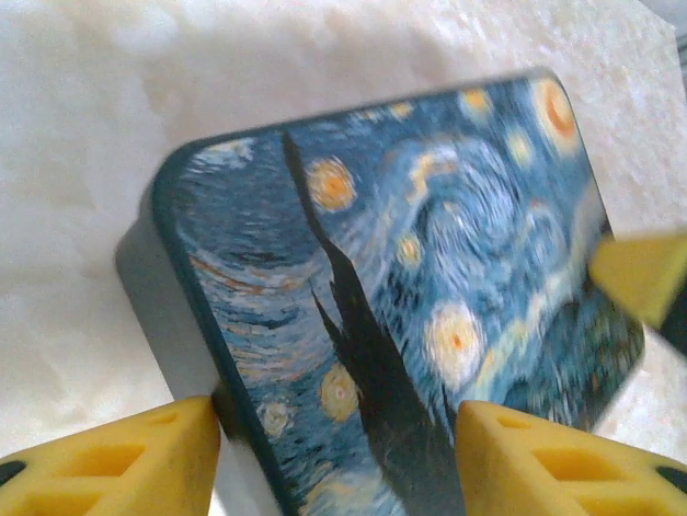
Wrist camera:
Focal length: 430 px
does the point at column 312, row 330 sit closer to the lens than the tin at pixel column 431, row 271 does yes
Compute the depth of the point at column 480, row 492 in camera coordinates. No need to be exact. 0.08 m
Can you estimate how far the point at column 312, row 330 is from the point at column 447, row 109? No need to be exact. 0.08 m
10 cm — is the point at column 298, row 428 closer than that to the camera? yes
